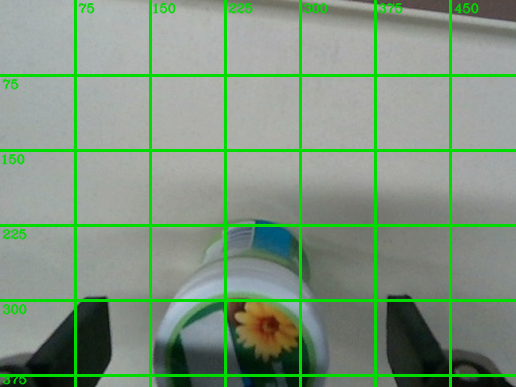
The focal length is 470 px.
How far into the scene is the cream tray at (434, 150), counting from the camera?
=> 22.3 cm.
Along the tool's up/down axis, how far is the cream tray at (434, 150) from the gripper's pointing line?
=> 3.8 cm up.
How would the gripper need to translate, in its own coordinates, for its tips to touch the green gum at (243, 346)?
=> 0.2 cm to the left; 1.0 cm down; 1.1 cm back.
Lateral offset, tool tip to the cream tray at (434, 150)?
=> 8.2 cm to the right.
